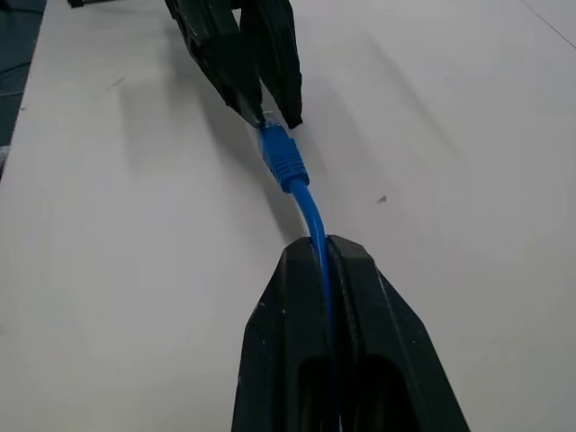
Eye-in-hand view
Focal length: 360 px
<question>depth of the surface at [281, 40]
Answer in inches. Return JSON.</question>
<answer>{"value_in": 5.7}</answer>
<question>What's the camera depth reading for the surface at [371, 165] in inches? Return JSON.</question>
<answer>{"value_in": 7.3}</answer>
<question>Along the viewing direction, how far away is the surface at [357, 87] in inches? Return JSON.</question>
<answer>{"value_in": 8.7}</answer>
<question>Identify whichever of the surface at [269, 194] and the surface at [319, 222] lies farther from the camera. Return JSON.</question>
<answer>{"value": "surface at [269, 194]"}</answer>
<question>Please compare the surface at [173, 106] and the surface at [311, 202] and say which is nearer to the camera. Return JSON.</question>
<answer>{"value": "surface at [311, 202]"}</answer>
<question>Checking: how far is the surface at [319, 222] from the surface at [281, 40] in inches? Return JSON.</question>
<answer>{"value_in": 3.4}</answer>
